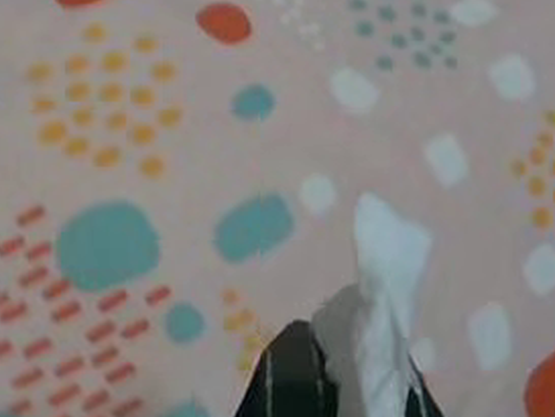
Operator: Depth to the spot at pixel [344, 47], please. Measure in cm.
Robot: approximately 30.1 cm
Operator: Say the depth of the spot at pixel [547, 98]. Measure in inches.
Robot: approximately 12.8 in
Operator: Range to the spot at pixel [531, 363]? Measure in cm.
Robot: approximately 29.4 cm
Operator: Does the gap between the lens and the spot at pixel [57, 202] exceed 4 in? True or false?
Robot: true
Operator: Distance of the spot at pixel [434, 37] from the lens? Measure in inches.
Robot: approximately 12.5 in
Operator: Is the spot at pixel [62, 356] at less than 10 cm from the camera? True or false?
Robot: false
